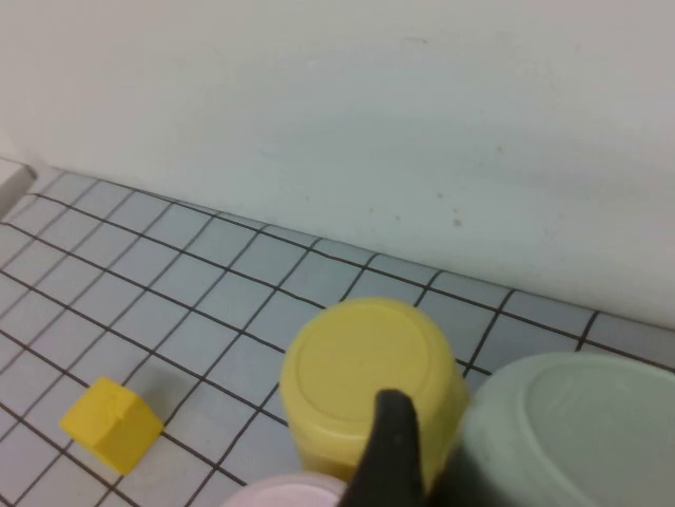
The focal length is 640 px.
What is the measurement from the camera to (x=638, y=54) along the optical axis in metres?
0.234

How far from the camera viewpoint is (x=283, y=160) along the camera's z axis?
0.401 meters

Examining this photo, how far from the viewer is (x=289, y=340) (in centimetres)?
39.6

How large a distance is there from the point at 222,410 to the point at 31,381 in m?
0.145

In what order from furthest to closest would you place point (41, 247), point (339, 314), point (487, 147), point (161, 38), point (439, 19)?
1. point (41, 247)
2. point (161, 38)
3. point (487, 147)
4. point (439, 19)
5. point (339, 314)

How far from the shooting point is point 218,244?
1.547 feet

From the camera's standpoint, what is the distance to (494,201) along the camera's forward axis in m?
0.332

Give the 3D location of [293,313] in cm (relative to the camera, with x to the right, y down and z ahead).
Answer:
(-2.3, 3.3, 41.0)

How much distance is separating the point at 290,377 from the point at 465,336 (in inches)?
6.99

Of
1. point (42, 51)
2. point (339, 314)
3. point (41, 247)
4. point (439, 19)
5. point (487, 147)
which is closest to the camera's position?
point (339, 314)

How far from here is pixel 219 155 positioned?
17.18 inches

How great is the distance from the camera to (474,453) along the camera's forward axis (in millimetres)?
91

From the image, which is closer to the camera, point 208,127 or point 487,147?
point 487,147

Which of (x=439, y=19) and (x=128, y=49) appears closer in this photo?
(x=439, y=19)

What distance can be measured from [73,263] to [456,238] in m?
0.301

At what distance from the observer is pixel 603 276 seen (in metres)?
0.329

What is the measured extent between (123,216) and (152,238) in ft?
0.151

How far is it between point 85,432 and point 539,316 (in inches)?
10.15

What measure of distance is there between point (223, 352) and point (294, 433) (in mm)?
204

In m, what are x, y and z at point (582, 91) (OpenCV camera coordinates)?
(0.102, -0.068, 0.258)

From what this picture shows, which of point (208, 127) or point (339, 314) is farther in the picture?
point (208, 127)

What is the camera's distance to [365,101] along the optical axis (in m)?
0.325

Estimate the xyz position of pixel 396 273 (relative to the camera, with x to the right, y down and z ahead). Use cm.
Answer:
(4.3, 0.7, 40.9)
